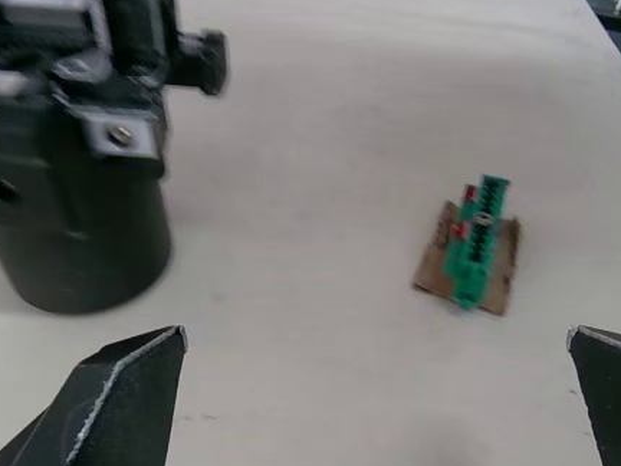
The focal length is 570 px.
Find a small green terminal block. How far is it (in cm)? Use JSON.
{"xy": [467, 261], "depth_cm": 15.7}
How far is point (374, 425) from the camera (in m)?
0.14
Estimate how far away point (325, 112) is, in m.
0.23
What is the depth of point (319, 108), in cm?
22.8
